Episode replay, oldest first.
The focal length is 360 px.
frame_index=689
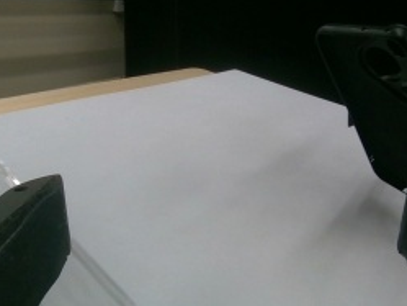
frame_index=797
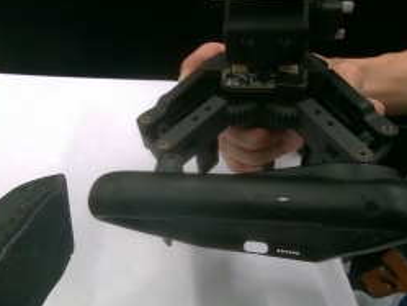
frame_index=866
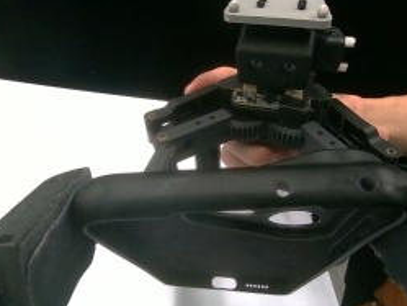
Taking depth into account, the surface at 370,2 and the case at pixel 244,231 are 0.811 m apart.
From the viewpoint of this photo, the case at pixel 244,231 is 0.100 m away.
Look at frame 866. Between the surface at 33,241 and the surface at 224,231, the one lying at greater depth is the surface at 224,231.
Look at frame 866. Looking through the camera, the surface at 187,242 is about 0.102 m away.
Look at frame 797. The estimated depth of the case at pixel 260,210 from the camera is 0.079 m.
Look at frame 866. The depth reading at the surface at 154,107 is 0.501 m.
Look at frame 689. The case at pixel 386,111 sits 0.252 m from the camera.
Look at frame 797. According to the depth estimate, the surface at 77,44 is 0.853 m from the camera.
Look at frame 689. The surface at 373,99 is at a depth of 0.253 m.
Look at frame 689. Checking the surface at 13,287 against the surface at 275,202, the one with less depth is the surface at 13,287.
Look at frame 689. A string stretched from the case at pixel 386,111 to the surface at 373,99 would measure 0.013 m.
